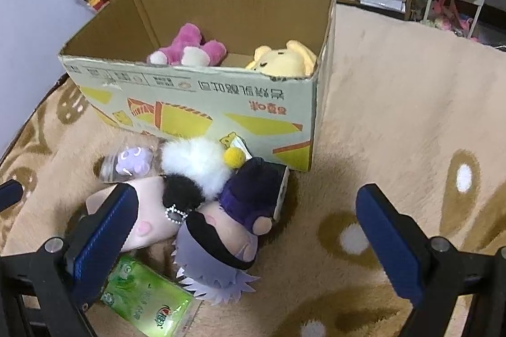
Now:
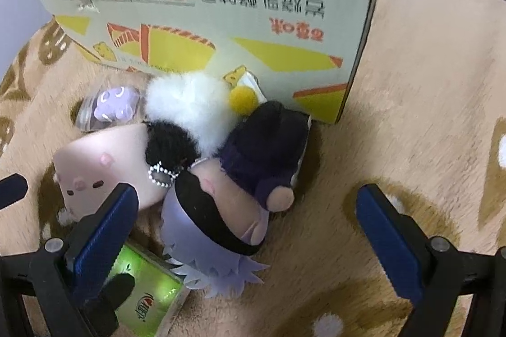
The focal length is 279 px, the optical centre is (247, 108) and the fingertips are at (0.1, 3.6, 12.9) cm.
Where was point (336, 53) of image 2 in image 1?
[297, 121]
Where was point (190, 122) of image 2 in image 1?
[196, 174]
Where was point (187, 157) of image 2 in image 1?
[195, 201]
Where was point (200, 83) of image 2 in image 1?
[202, 146]
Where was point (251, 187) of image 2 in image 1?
[242, 219]
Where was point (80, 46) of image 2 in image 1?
[100, 111]
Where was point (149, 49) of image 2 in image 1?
[161, 119]
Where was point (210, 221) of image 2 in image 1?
[213, 245]
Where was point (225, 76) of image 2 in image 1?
[221, 139]
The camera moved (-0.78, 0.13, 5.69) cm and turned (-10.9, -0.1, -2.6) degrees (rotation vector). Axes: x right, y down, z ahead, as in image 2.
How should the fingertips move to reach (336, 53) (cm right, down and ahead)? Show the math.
Same point in image 1: (297, 121)
Lens distortion: too large to triangulate
Depth by eye ~ 12.2 cm
Right of the camera ~ 4.1 cm
Down from the camera ~ -2.5 cm
From the fingertips = (right, down, depth) - fingertips = (4.1, -2.5, 12.2) - (0.1, 3.6, 12.9) = (4.0, -6.1, -0.7) cm
Between the fingers? no
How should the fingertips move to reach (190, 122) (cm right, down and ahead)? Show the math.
Same point in image 1: (196, 174)
Lens distortion: small
With the camera's turn undone = (196, 174) rotated by (10.9, 0.1, 2.6) degrees = (196, 117)
Parallax in x = 196 - 190 = 6 px, too small to triangulate
Depth by eye ~ 14.6 cm
Right of the camera = (x - centre x) * depth / focal length = (190 - 247) * 14.6 / 279 = -3.0 cm
Down from the camera = (y - centre y) * depth / focal length = (122 - 108) * 14.6 / 279 = 0.7 cm
From the fingertips = (right, down, depth) - fingertips = (-3.0, 0.7, 14.6) - (0.1, 3.6, 12.9) = (-3.1, -2.9, 1.7) cm
Between the fingers? no
